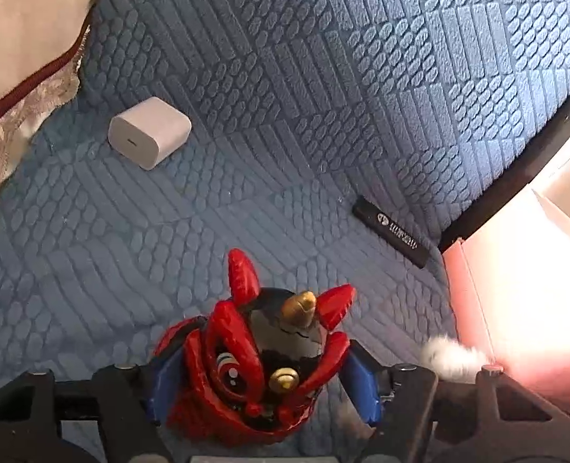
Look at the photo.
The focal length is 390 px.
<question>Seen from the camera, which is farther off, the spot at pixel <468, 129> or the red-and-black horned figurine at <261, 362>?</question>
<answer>the spot at pixel <468, 129></answer>
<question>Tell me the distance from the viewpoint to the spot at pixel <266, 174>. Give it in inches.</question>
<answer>12.6 in</answer>
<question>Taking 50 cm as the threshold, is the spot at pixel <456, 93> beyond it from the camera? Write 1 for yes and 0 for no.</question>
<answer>0</answer>
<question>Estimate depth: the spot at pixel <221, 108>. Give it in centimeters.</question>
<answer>29.6 cm</answer>
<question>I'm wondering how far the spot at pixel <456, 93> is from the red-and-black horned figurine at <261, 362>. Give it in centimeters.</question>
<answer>26.4 cm</answer>
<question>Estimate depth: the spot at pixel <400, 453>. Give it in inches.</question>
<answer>2.5 in</answer>
